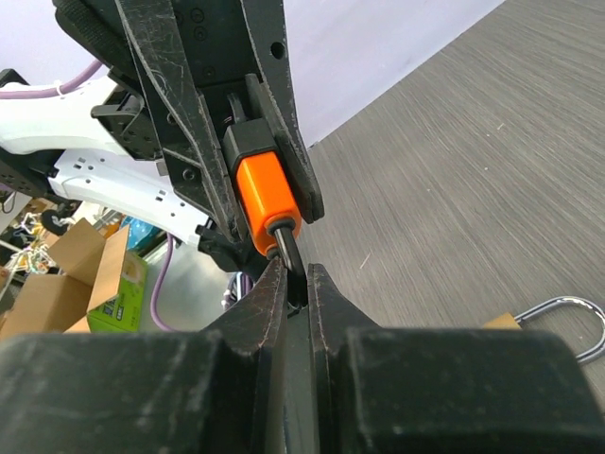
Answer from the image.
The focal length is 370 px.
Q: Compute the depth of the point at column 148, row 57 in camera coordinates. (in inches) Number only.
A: 6.2
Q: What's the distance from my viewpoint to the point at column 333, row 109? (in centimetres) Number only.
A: 73.8
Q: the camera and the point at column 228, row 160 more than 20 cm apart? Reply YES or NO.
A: NO
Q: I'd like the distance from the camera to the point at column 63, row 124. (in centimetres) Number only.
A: 35.1
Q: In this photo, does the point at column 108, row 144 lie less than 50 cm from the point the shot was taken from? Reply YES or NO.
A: YES
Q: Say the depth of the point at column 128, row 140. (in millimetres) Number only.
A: 314
